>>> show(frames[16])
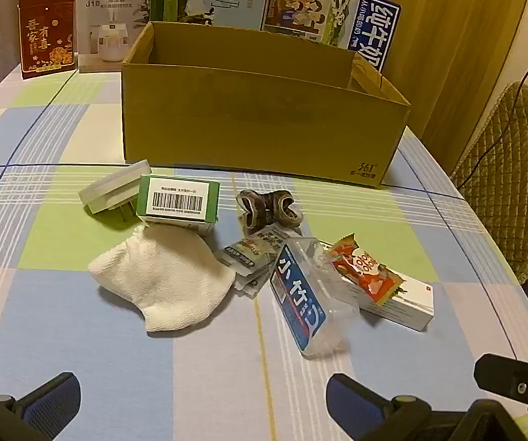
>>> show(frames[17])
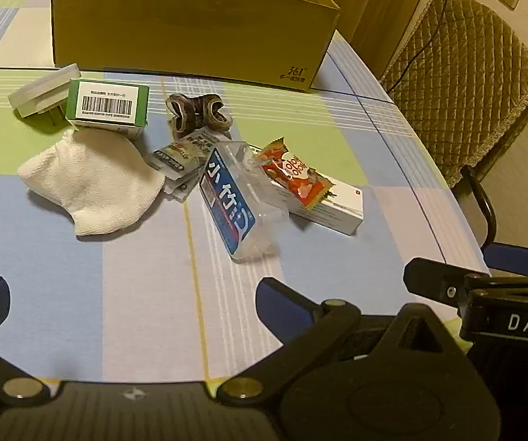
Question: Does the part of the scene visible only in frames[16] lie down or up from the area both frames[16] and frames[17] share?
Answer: up

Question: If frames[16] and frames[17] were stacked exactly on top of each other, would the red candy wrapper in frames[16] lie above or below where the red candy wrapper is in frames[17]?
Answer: below

